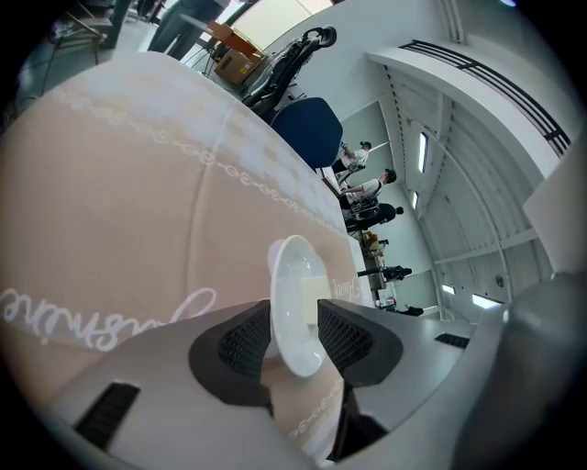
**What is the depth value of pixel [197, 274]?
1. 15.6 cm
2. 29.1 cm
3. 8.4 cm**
3.

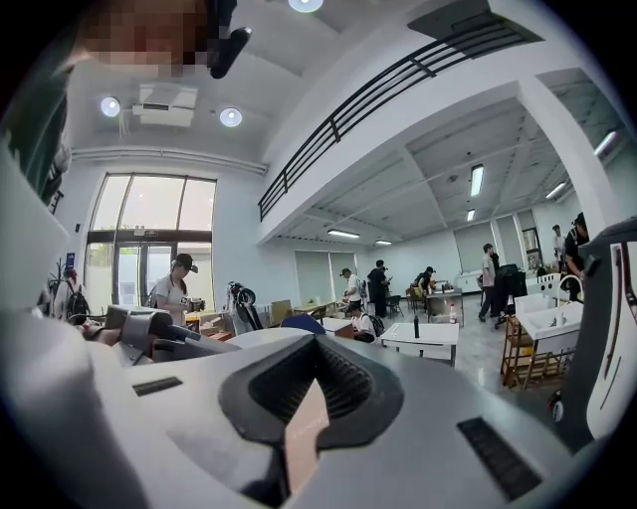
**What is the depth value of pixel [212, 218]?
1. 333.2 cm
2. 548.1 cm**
1.

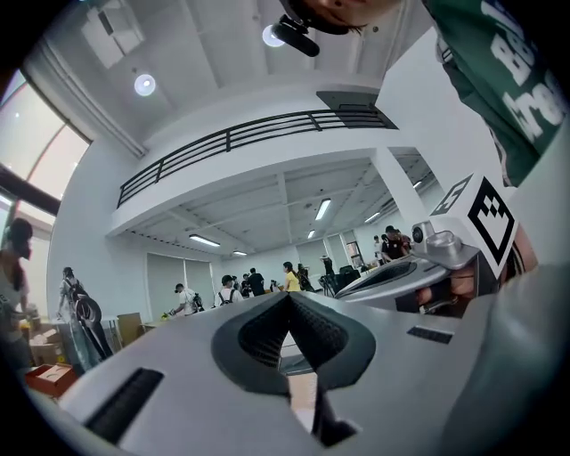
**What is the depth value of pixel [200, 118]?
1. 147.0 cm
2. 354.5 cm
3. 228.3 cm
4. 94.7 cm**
3.

